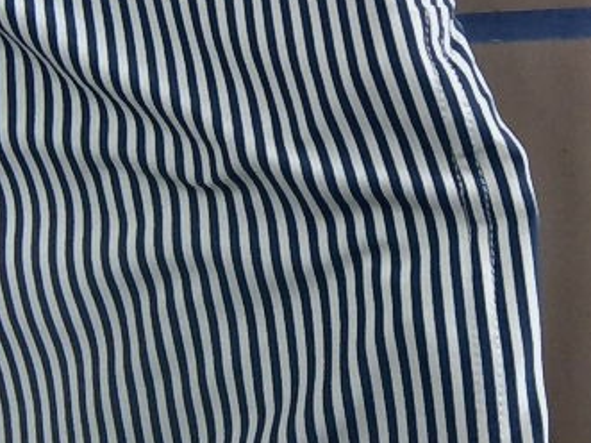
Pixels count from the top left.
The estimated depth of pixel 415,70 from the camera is 0.251 metres.
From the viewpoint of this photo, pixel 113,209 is 0.283 metres away.
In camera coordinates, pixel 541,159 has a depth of 0.260 metres.
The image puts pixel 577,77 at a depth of 0.260 metres.
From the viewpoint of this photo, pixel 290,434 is 0.271 metres away.
